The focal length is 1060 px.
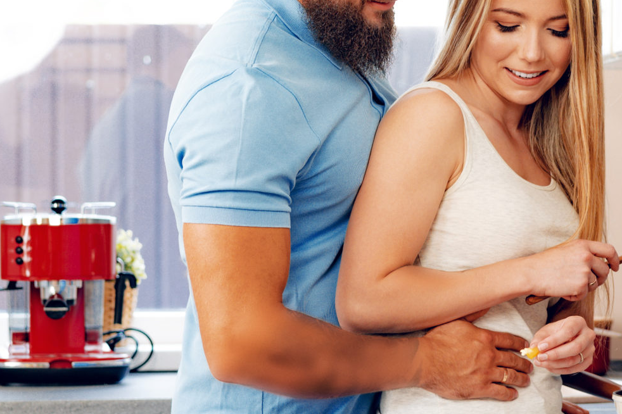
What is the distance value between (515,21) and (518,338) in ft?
1.38

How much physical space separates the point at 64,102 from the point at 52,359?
2.47 feet

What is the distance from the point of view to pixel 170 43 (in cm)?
270

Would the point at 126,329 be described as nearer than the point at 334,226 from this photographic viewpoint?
No

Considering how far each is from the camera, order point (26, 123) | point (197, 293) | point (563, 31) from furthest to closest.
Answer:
point (26, 123) > point (563, 31) > point (197, 293)

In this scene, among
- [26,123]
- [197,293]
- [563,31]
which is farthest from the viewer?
[26,123]

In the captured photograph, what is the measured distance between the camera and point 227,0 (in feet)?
8.81

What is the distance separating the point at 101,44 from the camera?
2685mm

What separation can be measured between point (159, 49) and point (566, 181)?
1466 millimetres

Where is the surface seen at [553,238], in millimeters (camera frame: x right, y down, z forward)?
(328, 43, 1427)

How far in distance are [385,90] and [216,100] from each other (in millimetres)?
372

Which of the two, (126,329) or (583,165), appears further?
(126,329)

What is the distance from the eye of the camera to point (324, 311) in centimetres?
137

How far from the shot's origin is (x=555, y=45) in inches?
55.7

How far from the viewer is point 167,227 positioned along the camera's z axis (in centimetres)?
270

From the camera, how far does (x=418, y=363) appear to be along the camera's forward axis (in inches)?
51.9

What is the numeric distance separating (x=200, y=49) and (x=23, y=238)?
1.03 metres

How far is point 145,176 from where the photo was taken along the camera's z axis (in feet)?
8.85

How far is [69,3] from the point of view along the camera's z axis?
105 inches

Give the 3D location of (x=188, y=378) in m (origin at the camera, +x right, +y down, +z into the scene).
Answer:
(-0.16, 0.23, 1.42)

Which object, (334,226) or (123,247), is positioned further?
(123,247)

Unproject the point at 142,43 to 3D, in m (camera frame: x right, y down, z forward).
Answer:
(-0.42, -0.41, 2.69)

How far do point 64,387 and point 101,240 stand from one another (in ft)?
1.02
